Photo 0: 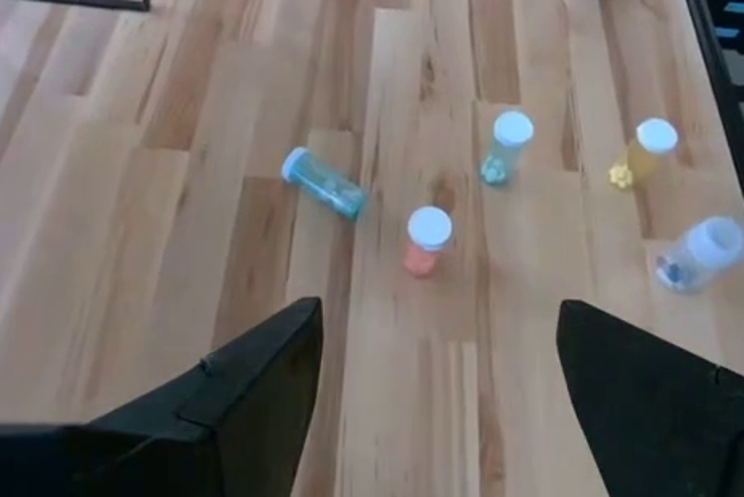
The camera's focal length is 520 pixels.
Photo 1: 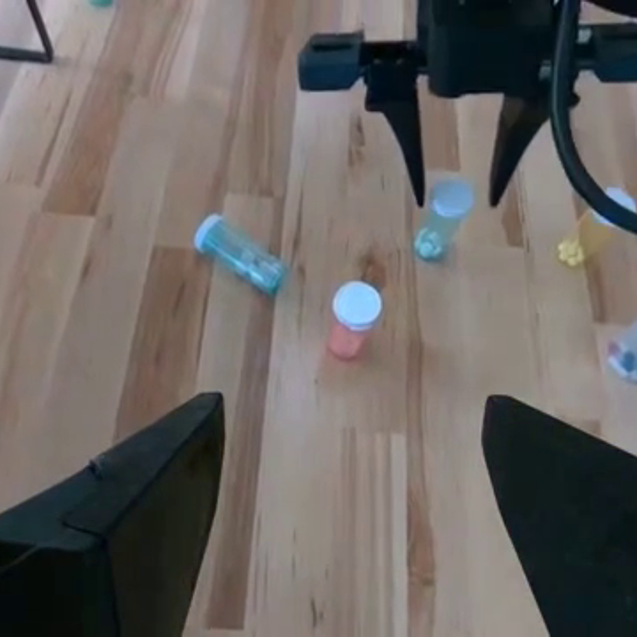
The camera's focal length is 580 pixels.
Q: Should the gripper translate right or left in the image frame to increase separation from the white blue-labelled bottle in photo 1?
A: Left
